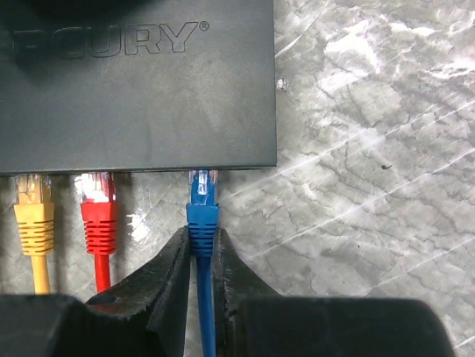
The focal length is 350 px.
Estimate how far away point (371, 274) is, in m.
0.152
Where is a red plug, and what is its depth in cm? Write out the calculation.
Location: (98, 207)
Opposite edges: (85, 234), (115, 229)
Span in pixels = sqrt((115 - 85)^2 + (234 - 229)^2) = 30 px
True span: about 1.3 cm
Distance from the camera = focal length * true span / span in pixels = 350 * 1.3 / 30 = 15.2 cm
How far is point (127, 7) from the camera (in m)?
0.128
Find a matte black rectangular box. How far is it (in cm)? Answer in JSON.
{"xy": [52, 78], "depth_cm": 13.0}
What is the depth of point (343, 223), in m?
0.152
